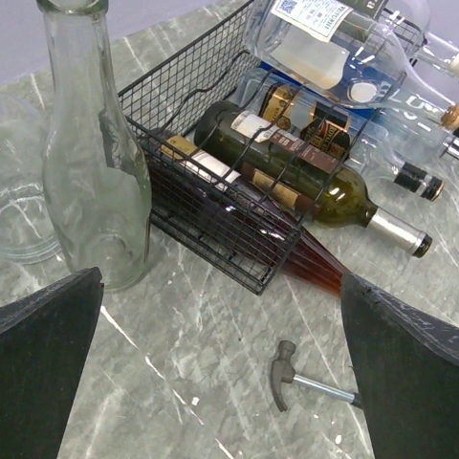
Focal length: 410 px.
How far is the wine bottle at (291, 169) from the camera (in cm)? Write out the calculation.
Physical size ≈ 29.1 cm
Endpoints: (202, 117), (428, 248)
Size in pixels = √((428 − 202)² + (248 − 117)²) = 261 px
Distance = focal length × physical size ÷ size in pixels = 410 × 29.1 ÷ 261 = 45.7 cm
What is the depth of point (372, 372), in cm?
11.5
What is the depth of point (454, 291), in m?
0.507
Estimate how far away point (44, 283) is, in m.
0.411
